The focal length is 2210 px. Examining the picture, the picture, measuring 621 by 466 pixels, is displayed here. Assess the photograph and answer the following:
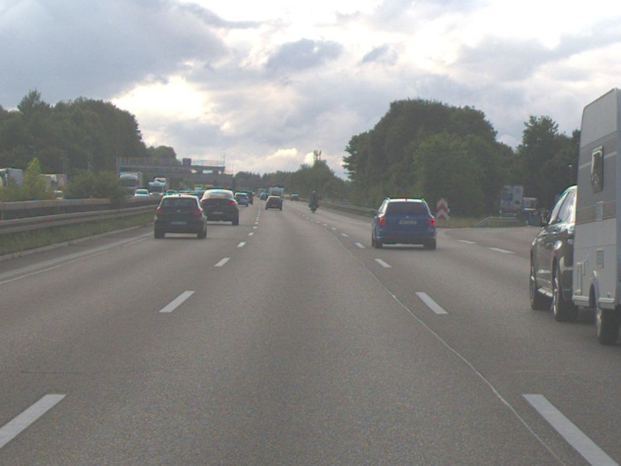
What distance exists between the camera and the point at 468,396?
1665 centimetres

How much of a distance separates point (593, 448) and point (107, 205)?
6424 cm

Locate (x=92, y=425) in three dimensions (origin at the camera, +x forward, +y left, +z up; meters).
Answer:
(14.55, 1.43, -1.25)

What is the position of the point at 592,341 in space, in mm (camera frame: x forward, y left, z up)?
(22845, -2930, -1112)

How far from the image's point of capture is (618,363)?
64.9 ft

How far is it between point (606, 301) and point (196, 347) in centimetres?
435

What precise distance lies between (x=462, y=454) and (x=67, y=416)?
10.7ft

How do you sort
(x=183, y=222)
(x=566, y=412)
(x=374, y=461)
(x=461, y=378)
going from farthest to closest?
(x=183, y=222) > (x=461, y=378) > (x=566, y=412) > (x=374, y=461)

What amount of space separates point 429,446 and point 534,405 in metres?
2.73

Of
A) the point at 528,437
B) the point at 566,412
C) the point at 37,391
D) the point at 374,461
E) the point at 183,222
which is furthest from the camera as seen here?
the point at 183,222

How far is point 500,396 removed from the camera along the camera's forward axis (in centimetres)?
1665

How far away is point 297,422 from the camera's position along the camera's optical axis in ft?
48.4

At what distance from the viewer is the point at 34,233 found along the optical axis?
178ft

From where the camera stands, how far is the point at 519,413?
15335 mm

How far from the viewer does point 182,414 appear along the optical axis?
1512cm

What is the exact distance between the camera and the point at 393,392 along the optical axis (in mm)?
16945

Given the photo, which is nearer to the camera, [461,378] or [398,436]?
[398,436]

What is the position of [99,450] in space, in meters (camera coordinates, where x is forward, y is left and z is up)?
(13.01, 1.24, -1.27)

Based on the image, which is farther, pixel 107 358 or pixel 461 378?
pixel 107 358

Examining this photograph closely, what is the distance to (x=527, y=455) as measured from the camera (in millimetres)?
12958

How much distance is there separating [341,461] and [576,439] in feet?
5.83

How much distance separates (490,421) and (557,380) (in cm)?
329

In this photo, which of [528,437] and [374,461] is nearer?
[374,461]
